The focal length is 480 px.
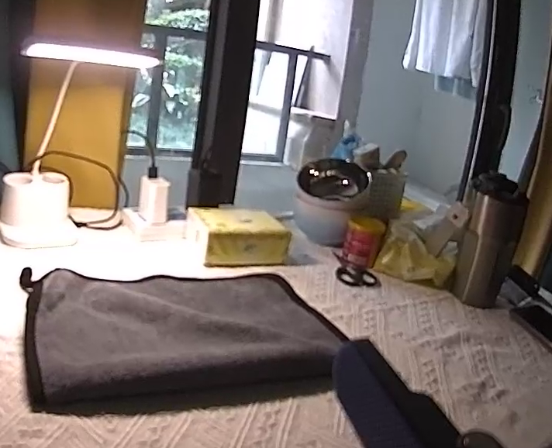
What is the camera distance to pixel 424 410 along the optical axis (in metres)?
0.090

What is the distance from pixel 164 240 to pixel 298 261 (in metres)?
0.190

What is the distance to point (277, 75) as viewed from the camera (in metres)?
2.578

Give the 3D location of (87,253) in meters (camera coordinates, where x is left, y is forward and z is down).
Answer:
(0.230, 0.553, 0.038)

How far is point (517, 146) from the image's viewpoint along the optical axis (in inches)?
66.13

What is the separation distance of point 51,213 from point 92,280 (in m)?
0.160

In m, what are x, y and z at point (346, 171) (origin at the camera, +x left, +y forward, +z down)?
(-0.117, 0.766, -0.083)

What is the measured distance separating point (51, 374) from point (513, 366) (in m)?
0.472

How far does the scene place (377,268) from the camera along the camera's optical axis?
2.207ft

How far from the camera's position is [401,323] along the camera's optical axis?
21.31 inches

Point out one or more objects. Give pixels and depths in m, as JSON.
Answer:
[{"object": "towel", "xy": [177, 331], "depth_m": 0.415}]

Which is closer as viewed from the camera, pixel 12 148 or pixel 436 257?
pixel 12 148

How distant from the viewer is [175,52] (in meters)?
2.354

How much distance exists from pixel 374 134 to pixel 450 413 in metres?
2.439

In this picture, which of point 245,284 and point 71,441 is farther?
point 245,284

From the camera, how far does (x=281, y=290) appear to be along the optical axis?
53.9cm

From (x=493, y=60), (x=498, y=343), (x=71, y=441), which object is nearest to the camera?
(x=71, y=441)

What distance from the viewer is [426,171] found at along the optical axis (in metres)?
2.712
